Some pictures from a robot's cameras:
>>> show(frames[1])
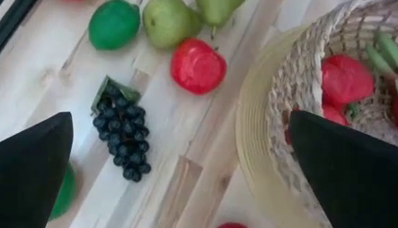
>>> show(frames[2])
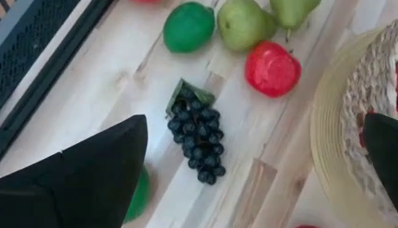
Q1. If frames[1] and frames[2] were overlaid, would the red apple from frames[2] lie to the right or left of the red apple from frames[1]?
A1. right

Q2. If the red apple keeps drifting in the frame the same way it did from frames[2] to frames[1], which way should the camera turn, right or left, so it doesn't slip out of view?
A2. left

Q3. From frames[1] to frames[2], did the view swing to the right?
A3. no

